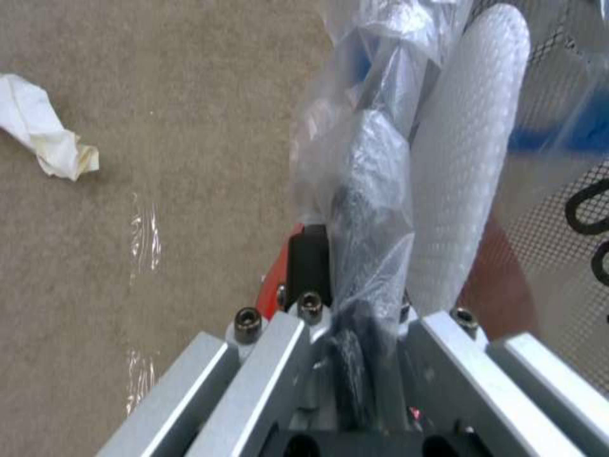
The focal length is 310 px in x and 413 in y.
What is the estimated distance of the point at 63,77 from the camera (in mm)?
545

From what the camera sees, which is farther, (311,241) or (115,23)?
(115,23)

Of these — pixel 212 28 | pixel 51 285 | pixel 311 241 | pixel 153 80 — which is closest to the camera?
pixel 311 241

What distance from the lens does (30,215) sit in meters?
0.444

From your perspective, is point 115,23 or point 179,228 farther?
point 115,23

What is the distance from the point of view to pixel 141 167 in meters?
0.506

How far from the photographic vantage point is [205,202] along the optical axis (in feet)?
1.652

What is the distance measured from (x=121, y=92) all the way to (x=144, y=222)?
0.702ft

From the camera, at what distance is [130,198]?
1.580 ft

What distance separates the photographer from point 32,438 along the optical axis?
1.161 ft

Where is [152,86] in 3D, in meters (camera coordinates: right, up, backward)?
(-0.281, 0.197, -0.572)

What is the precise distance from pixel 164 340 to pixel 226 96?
0.354 metres

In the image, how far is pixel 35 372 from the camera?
0.377m

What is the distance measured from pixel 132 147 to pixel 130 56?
0.168 meters

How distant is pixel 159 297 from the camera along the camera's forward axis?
43.5 centimetres

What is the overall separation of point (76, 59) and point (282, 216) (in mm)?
442

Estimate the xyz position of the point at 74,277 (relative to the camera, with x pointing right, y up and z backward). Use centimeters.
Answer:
(-31.7, -5.1, -42.5)

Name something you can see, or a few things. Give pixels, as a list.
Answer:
- slipper (469, 158)
